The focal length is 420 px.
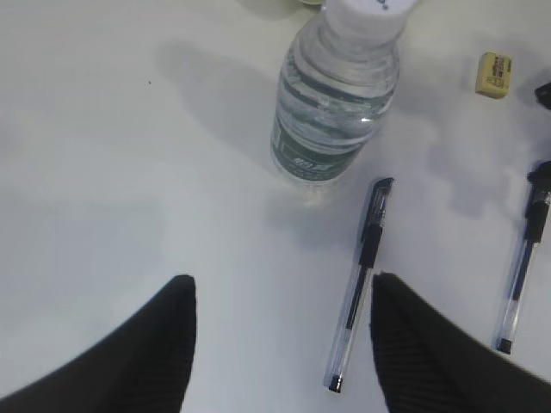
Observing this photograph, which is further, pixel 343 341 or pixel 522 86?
pixel 522 86

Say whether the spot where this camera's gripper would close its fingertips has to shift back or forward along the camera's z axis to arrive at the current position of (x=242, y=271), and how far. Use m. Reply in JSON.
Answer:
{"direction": "forward", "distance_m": 0.173}

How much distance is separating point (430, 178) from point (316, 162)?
0.387 feet

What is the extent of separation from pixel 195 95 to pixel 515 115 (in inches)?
10.00

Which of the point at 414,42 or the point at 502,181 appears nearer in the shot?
the point at 502,181

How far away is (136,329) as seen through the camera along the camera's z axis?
0.287 feet

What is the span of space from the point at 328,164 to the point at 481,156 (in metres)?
0.15

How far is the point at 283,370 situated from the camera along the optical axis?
27.9cm

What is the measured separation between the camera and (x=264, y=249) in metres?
0.30

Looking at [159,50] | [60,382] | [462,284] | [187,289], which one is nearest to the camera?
[60,382]

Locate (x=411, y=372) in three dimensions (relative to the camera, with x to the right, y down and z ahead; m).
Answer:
(0.028, 0.038, 0.089)

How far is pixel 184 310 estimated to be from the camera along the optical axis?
10.6 centimetres

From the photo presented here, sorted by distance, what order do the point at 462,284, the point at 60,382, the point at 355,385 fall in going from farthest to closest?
the point at 462,284
the point at 355,385
the point at 60,382

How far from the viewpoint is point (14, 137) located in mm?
306

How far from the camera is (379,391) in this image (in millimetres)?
280

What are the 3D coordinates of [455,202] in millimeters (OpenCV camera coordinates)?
(134, 7, 318)

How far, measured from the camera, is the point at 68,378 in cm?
7.1

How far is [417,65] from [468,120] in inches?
2.38

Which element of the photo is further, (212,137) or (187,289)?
(212,137)

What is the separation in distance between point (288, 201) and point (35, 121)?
0.632ft

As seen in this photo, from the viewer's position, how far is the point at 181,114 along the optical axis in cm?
32.0

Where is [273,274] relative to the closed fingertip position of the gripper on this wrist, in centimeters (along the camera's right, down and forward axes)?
(-0.4, 2.5, 17.4)

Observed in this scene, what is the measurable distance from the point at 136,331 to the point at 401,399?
6.0cm

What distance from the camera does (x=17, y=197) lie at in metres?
0.29

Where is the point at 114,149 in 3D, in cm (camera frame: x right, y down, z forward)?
(-11.8, -3.1, 30.9)

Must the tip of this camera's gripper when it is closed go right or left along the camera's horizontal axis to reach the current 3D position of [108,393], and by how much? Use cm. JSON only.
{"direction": "left", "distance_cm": 2.8}

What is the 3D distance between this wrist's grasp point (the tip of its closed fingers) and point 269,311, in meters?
0.17
